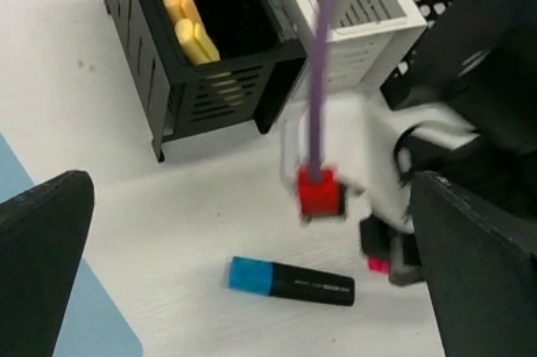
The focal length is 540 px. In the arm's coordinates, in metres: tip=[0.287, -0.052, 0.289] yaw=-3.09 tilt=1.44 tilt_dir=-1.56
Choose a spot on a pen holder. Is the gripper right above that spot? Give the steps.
Pen holder: pixel (226, 87)
Where the gripper would land: (169, 348)
Gap right in the image ~ 0.020 m
Gap up in the image ~ 0.173 m
Image right, in the arm's axes = (cos(yaw), sin(yaw)) = (cos(-3.09), sin(-3.09)) = (-0.999, -0.052)
Image up, in the arm's axes = (-sin(yaw), cos(yaw)) = (0.052, -0.999)
Move = gap right * image right + gap up * image up = 0.020 * (-0.999, -0.052) + 0.173 * (0.052, -0.999) = (-0.011, -0.174) m
Goal = tip + move = (0.287, -0.052) + (-0.011, -0.174) = (0.276, -0.226) m
Length of the move = sqrt((-0.011)**2 + (-0.174)**2) = 0.174 m
Lined up (within 0.02 m)? 0.174 >= 0.02, so no
